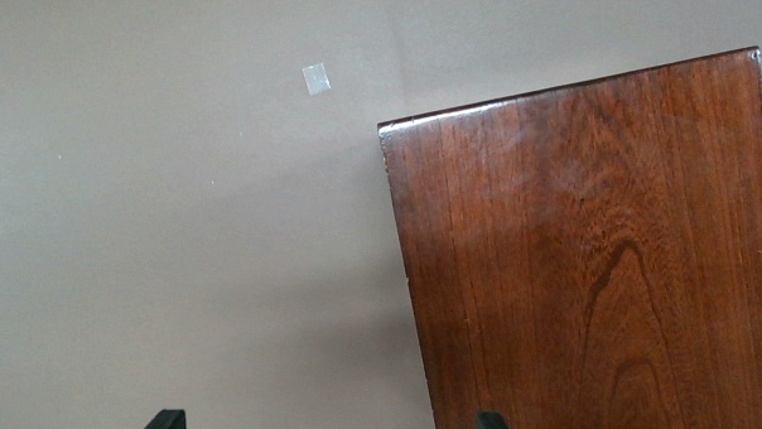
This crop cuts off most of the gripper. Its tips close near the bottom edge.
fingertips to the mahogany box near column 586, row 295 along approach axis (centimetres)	19
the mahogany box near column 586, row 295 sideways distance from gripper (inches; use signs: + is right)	7
